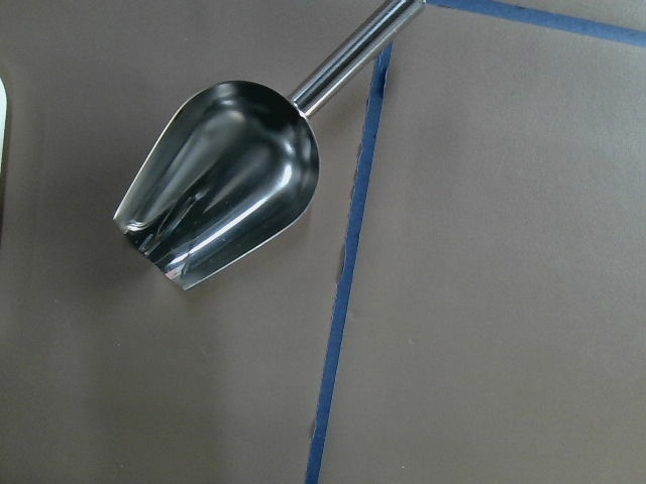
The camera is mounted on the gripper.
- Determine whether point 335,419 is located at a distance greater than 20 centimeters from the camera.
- yep
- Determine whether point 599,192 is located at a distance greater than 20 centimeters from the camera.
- yep
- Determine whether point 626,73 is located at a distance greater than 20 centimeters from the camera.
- yep
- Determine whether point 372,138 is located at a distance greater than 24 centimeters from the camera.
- yep
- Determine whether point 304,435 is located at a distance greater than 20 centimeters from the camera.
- yep
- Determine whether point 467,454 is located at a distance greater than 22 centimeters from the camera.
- yep
